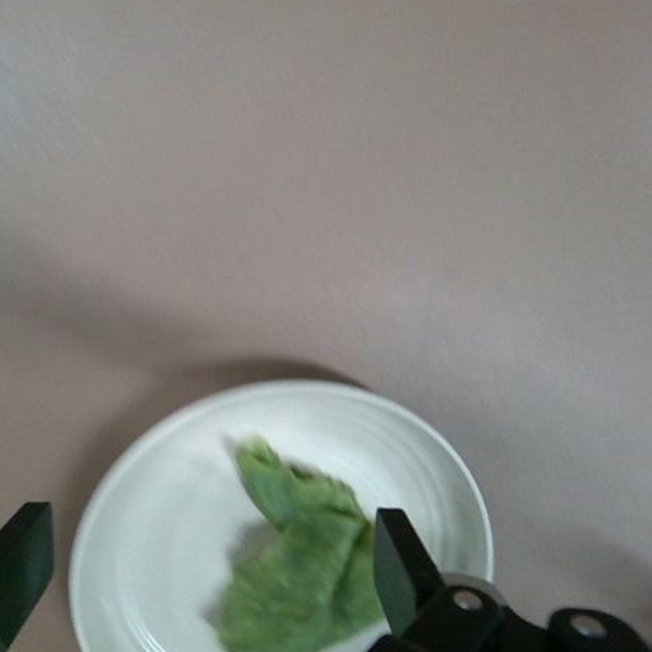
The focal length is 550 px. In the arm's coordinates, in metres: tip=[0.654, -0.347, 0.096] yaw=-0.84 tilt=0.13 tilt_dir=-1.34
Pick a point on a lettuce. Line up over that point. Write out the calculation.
Lettuce: pixel (302, 573)
Where the gripper would land: (205, 438)
Offset right in the image ≈ 0.044 m
Offset up in the image ≈ -0.072 m
Image right, in the arm's axes = (cos(yaw), sin(yaw)) = (cos(-0.84), sin(-0.84)) = (0.667, -0.745)
Image up, in the arm's axes = (-sin(yaw), cos(yaw)) = (0.745, 0.667)
Move = offset right · image right + offset up · image up = 0.044 · (0.667, -0.745) + (-0.072) · (0.745, 0.667) = (-0.024, -0.081) m
Target = tip + move = (0.654, -0.347) + (-0.024, -0.081) = (0.630, -0.428) m
Distance to move = √((-0.024)² + (-0.081)²) = 0.084 m
Lined up already (within 0.02 m)? 0.084 ≥ 0.02, so no
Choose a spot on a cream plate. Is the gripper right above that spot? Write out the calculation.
Cream plate: pixel (134, 520)
Where the gripper would land: (205, 438)
Offset right in the image ≈ -0.034 m
Offset up in the image ≈ -0.038 m
Image right, in the arm's axes = (cos(yaw), sin(yaw)) = (cos(-0.84), sin(-0.84)) = (0.667, -0.745)
Image up, in the arm's axes = (-sin(yaw), cos(yaw)) = (0.745, 0.667)
Move = offset right · image right + offset up · image up = -0.034 · (0.667, -0.745) + (-0.038) · (0.745, 0.667) = (-0.051, 0.000) m
Target = tip + move = (0.654, -0.347) + (-0.051, 0.000) = (0.603, -0.347) m
Distance to move = √((-0.051)² + 0.000²) = 0.051 m
Lined up (within 0.02 m)? 0.051 ≥ 0.02, so no
